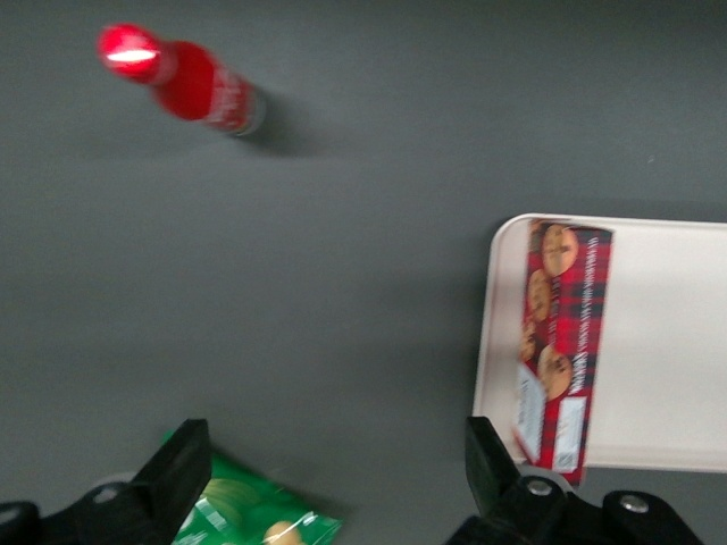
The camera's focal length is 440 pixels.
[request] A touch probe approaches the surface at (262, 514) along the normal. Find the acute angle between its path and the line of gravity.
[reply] ~61 degrees
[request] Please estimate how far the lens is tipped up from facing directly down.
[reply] ~11 degrees
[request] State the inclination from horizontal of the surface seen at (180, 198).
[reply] ~0 degrees
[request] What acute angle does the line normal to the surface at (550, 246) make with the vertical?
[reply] ~86 degrees
